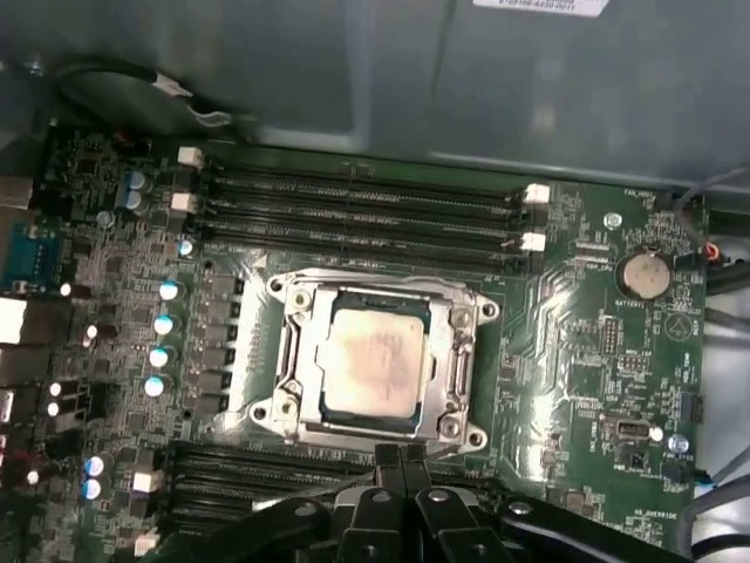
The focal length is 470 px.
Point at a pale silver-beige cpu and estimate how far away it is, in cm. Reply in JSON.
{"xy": [372, 358], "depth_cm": 19.5}
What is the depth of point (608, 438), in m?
0.200
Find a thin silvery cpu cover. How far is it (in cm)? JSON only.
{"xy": [459, 353], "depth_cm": 19.7}
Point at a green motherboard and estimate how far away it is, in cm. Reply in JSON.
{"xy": [586, 340], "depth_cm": 20.3}
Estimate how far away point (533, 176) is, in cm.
20.9
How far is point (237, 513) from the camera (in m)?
0.193
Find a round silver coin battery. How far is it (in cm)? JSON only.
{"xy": [643, 275], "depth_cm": 19.9}
